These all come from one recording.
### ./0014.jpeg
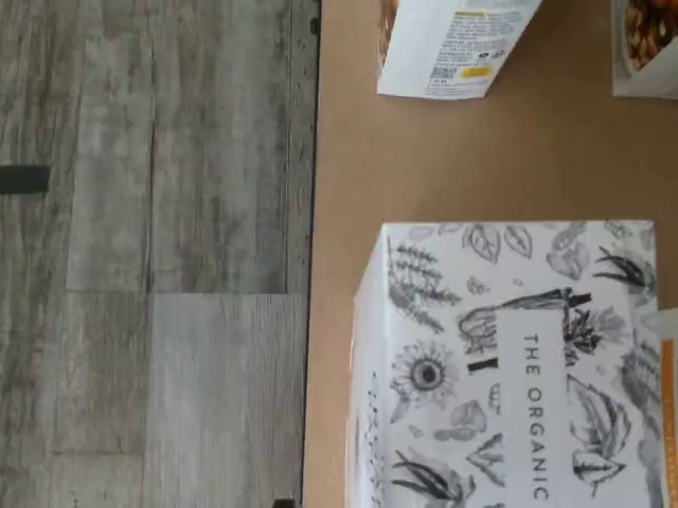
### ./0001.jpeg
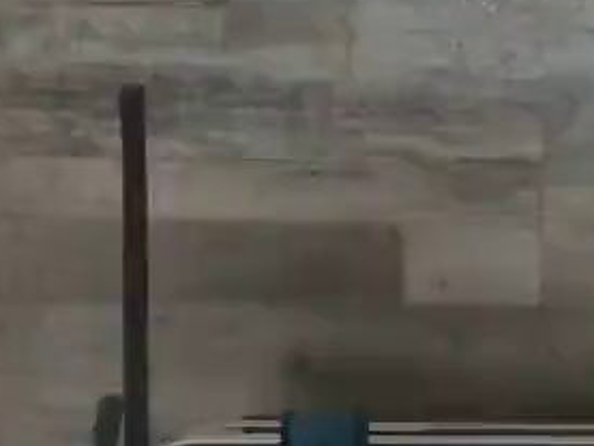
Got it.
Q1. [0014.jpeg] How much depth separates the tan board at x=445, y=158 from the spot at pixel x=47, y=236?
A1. 5.8cm more distance.

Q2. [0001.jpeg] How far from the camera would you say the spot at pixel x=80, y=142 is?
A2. Looks like 103.2cm.

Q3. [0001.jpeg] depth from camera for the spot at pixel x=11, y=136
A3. The depth is 104.1cm.

